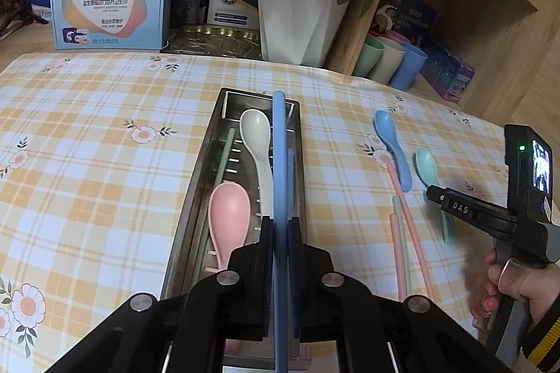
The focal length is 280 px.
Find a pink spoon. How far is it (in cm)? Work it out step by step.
Position in the image: (229, 207)
Edges: (208, 226), (248, 226)
Apparent size = 248 − 208 = 40 px
True size ≈ 3.4 cm
Distance = focal length × true size / apparent size = 280 × 3.4 / 40 = 23.8 cm
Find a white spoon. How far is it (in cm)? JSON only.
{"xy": [254, 123], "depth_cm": 32.8}
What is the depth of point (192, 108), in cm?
35.3
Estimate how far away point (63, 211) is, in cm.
20.4
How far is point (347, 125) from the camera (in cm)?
40.4
